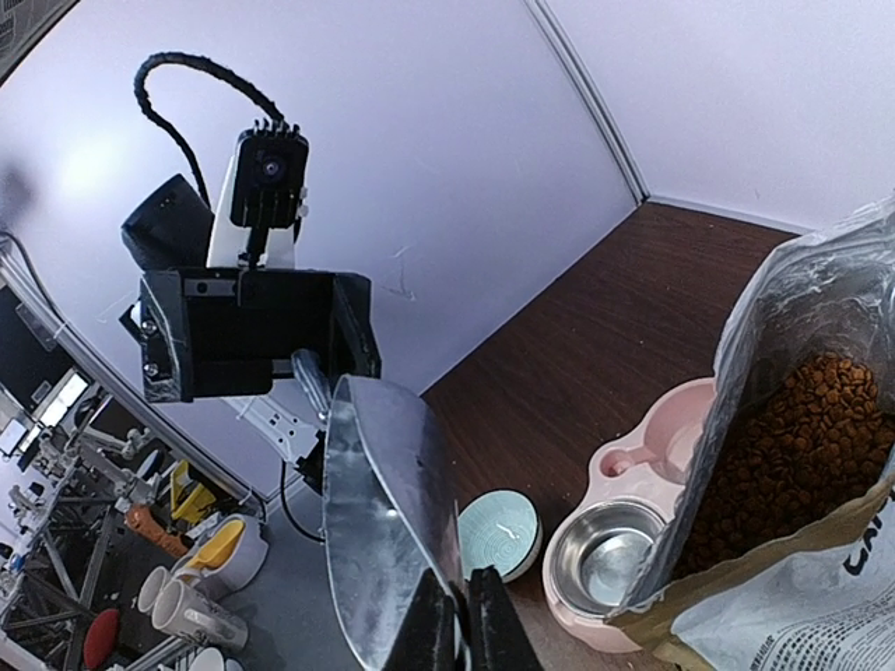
the bag @ (806, 601) left/right of gripper: Right
the bag @ (806, 601) forward separation from the jaw tips along the tool axis: 1.1 cm
Cam view up-or-down from the gripper axis for the bag @ (806, 601): Down
